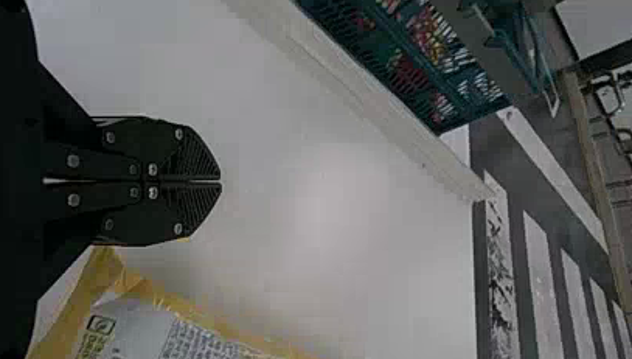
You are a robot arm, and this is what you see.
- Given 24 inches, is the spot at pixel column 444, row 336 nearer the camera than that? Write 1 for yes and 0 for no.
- 1
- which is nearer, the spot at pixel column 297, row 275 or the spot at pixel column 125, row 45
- The spot at pixel column 125, row 45
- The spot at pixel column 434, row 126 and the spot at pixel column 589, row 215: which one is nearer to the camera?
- The spot at pixel column 434, row 126
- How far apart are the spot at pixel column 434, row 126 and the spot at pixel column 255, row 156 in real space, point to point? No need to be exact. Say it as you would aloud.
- Thirteen inches
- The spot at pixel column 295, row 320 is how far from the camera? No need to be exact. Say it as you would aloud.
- Eleven inches
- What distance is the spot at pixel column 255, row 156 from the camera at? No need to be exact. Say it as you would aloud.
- Twelve inches
